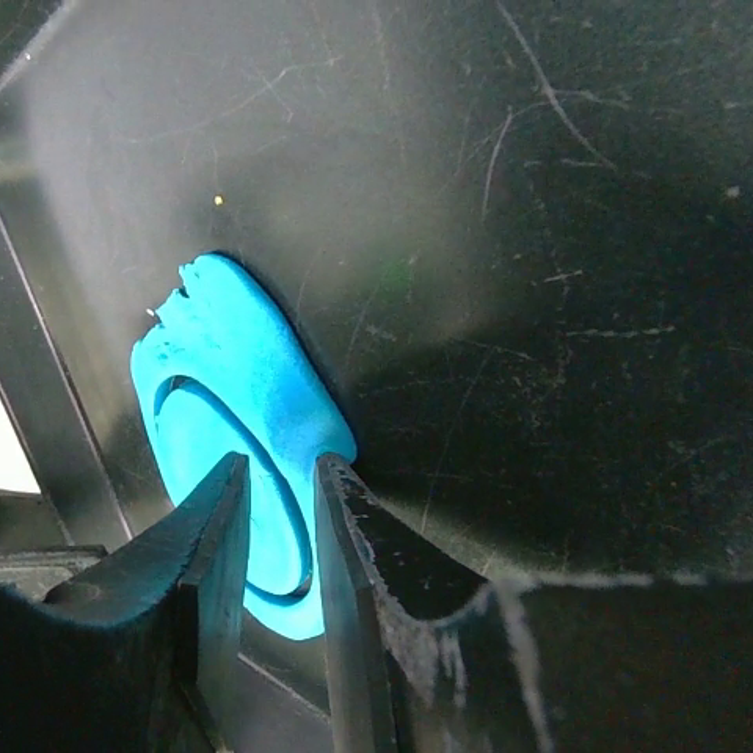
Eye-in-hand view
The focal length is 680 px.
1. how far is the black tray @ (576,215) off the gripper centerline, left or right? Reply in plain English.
Laterally, the black tray lies away from the gripper tips by 1.4 in right.
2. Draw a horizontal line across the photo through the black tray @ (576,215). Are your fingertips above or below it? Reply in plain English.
The fingertips appear below the black tray @ (576,215) in the photo.
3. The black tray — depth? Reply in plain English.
The black tray appears at a camera distance of 3.3 in.
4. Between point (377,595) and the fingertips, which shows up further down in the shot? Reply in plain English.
Point (377,595) is further down in the shot.
